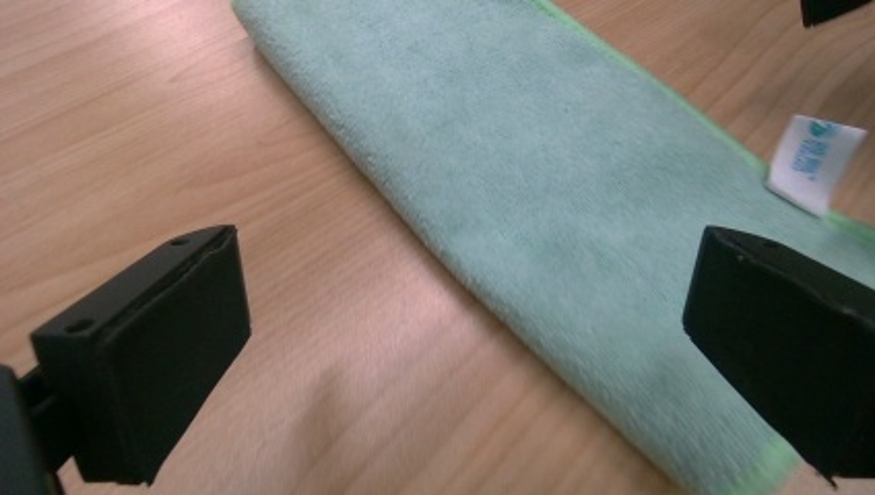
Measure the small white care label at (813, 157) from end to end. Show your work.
True size ≈ 3.0 cm
Edge pixels: (793, 201), (830, 123)
Size in pixels = √((830 − 793)² + (201 − 123)²) = 86 px
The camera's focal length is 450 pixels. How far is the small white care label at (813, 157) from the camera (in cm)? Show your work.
Distance from the camera = focal length × true size ÷ size in pixels = 450 × 3.0 ÷ 86 = 15.7 cm
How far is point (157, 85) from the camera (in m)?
0.189
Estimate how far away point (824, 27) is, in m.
0.227
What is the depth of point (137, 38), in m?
0.202
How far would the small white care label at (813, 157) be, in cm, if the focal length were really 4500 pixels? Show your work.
Distance from the camera = focal length × true size ÷ size in pixels = 4500 × 3.0 ÷ 86 = 157.0 cm
